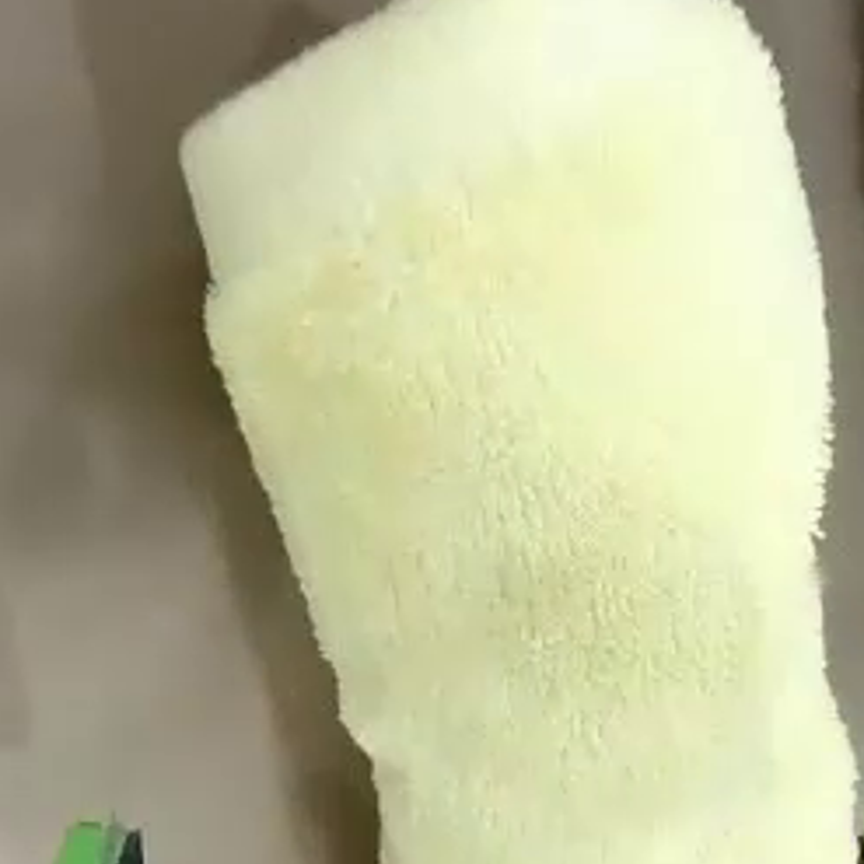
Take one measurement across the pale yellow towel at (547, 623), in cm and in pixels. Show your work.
Real size ≈ 6.5 cm
Edge pixels: (332, 674), (815, 561)
Size in the image = √((815 - 332)² + (674 - 561)²) = 496 px
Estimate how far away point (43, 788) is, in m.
0.18
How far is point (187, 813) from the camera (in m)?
0.19
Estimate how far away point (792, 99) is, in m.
0.25
